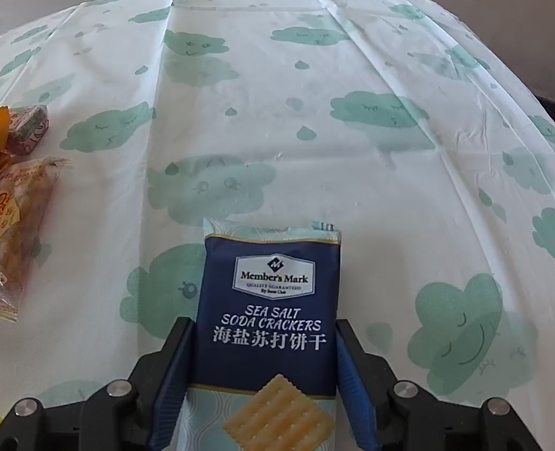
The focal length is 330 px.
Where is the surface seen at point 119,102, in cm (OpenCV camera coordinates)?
(-11.1, -9.0, 20.4)

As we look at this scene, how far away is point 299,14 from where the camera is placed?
0.302m

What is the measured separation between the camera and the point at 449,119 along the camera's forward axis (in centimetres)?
21.4

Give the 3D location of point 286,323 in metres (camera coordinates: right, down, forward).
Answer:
(0.003, 0.033, 0.110)

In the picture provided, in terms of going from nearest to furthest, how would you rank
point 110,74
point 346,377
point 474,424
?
point 474,424 → point 346,377 → point 110,74

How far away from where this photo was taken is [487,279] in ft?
0.473

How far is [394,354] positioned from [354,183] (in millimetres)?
90

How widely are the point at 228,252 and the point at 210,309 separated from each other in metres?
0.023

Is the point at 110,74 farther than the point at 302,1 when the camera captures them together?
No

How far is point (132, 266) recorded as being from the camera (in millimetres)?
136

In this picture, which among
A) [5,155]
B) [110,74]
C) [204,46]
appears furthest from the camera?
[204,46]

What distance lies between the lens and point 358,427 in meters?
0.074

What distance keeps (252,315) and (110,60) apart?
0.264 metres

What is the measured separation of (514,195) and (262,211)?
17.0 cm

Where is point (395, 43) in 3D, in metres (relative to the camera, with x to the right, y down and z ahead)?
(0.121, -0.184, 0.281)

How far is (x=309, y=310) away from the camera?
0.368ft

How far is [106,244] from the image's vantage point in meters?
0.142

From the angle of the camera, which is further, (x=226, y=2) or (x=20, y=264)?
(x=226, y=2)

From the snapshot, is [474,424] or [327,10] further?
[327,10]

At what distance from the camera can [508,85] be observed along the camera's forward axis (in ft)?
0.885

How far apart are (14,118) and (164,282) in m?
0.166

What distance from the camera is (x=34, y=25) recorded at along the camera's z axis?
1.101 feet

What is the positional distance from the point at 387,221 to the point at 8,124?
0.228m
